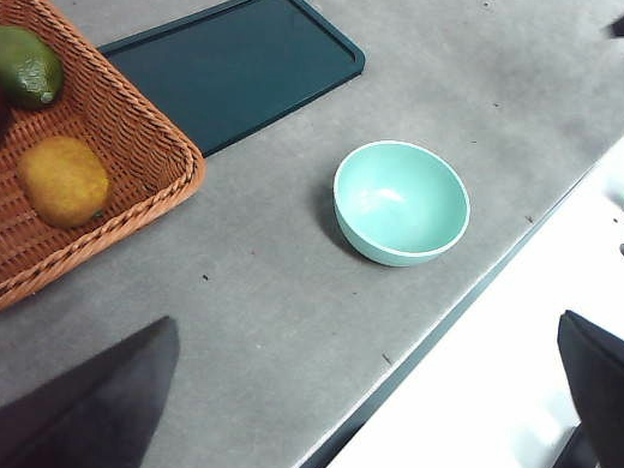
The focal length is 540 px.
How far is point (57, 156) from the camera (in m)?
0.399
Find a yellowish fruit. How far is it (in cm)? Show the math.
Position in the image: (61, 179)
Edges: (42, 140), (88, 221)
Size in pixels = sqrt((88 - 42)**2 + (221 - 140)**2) = 93 px
Actual size ~ 6.8 cm
Distance from the camera = focal length * actual size / size in pixels = 540 * 6.8 / 93 = 39.5 cm
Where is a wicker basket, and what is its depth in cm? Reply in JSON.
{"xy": [159, 149], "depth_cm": 43.5}
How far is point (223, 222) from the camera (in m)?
0.467
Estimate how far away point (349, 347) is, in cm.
42.9
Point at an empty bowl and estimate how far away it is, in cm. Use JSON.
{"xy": [400, 204], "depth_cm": 51.5}
